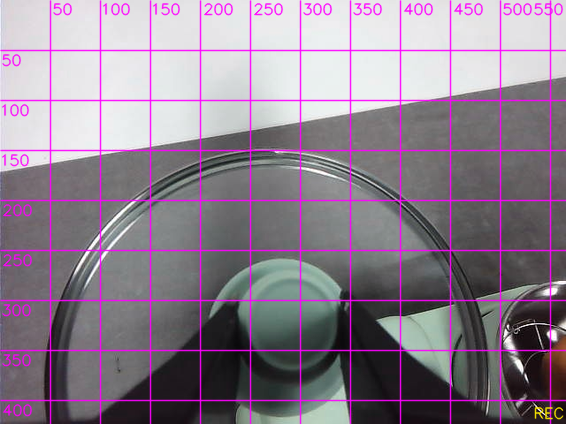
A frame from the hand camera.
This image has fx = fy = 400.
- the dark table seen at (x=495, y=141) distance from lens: 59.3 cm
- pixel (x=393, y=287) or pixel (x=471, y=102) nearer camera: pixel (x=393, y=287)
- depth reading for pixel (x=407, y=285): 47.9 cm
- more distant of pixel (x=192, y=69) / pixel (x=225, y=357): pixel (x=192, y=69)
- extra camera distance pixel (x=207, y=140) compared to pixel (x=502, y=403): 26.0 cm
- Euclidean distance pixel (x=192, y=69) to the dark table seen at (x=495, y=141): 43.8 cm
